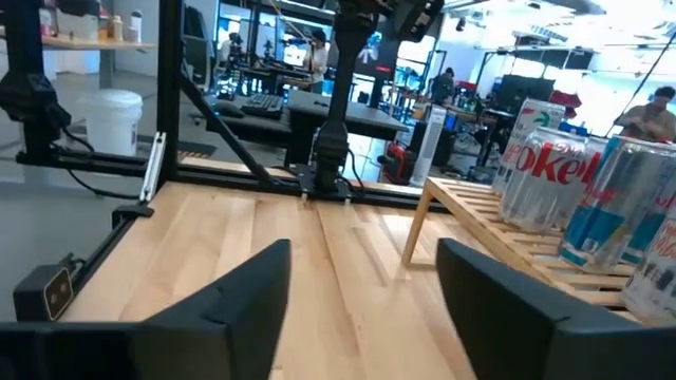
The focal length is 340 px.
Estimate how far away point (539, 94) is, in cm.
443.6
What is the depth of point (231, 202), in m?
0.72
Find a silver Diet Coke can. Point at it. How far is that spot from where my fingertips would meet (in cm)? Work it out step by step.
Where the fingertips would meet: at (368, 251), depth ≈ 10.9 cm
Silver Diet Coke can: at (550, 168), depth ≈ 39.2 cm
Forward = object depth − fingertip depth = 39.2 − 10.9 = 28.3 cm
Right of the fingertips ≈ 23.8 cm
Down from the fingertips ≈ -4.7 cm
Total distance = √(forward² + right² + down²) = √(28.3² + 23.8² + (-4.7)²) = 37.3 cm
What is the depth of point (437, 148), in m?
4.66
